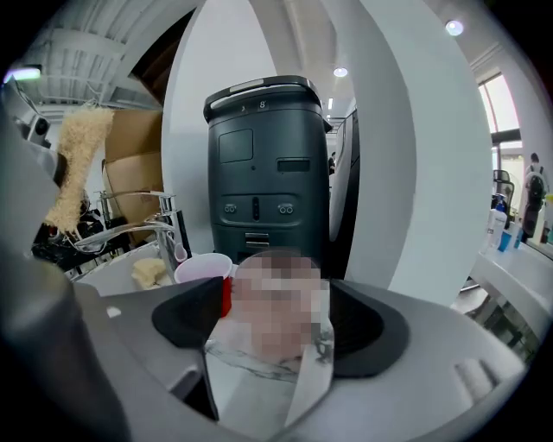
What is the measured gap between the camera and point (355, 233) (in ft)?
1.130

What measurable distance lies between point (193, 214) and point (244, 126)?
53.1 cm

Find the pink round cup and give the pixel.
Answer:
(204, 269)

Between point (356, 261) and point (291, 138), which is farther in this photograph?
point (291, 138)

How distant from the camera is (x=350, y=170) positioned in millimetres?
583

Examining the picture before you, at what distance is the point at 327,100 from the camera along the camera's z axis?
4.250 meters

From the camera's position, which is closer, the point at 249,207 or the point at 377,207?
the point at 377,207

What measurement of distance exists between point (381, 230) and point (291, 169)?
13.16 inches

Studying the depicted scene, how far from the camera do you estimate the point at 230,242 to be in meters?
0.553

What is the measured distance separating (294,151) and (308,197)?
0.553 ft

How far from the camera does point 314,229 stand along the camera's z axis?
481mm

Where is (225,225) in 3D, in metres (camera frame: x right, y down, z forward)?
(-0.211, 0.038, 0.548)

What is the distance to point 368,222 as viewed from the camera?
25.8cm

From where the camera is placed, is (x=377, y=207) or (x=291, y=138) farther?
(x=291, y=138)

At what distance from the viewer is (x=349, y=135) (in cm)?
55.9

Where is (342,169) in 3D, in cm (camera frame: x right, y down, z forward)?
(39.5, -27.2, 67.3)

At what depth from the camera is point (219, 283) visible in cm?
7.7

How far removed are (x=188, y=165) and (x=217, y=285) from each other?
2.475 feet
